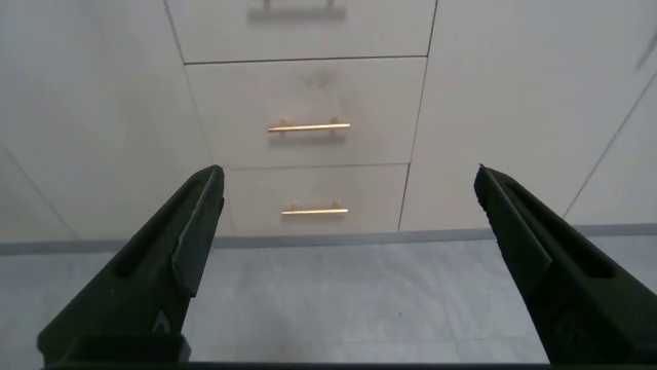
Prompt: Is the surface at (261, 289) nearer to the point the photo was taken from than the surface at (71, 80)?
Response: no

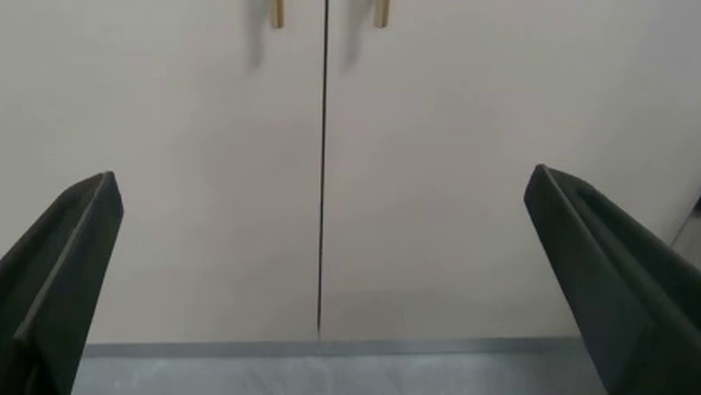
Prompt: Is the surface at (22, 80) nearer to the point the photo was taken from than the surface at (260, 282)?
Response: yes

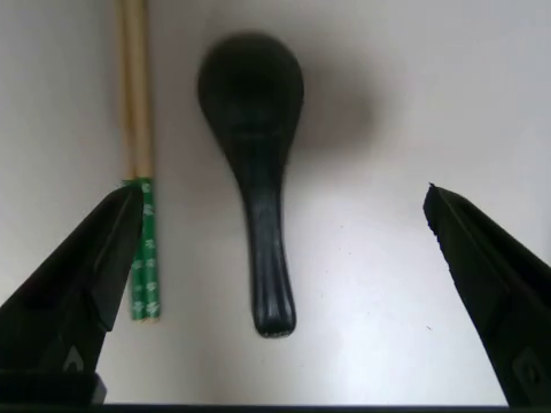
Prompt: Is the surface at (489, 138) nearer to the point the photo was taken from than the surface at (342, 321)?
Response: yes

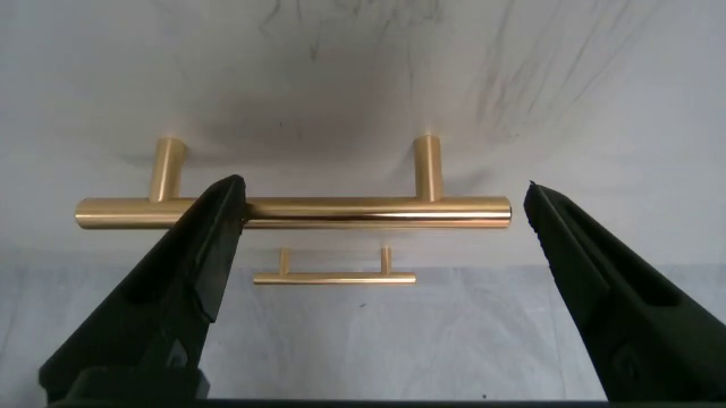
Prompt: Is the surface at (110, 353) nearer to the point the photo was taken from than the brass drawer handle at pixel (294, 212)?
Response: yes

